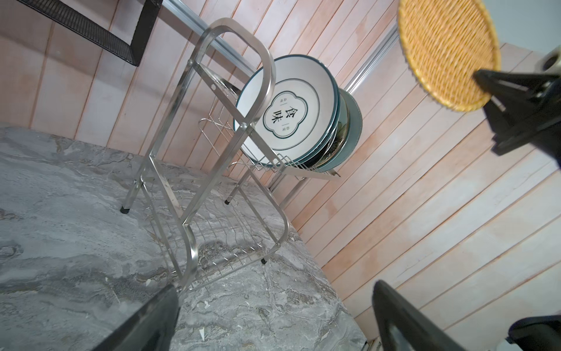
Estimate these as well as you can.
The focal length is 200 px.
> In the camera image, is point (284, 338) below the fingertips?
Yes.
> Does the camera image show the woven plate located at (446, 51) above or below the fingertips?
In the camera image, the woven plate located at (446, 51) is above the fingertips.
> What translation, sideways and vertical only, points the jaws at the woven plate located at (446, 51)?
Just 0.232 meters to the right and 0.115 meters up.
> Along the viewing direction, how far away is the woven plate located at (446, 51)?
The woven plate located at (446, 51) sits about 0.260 meters away.
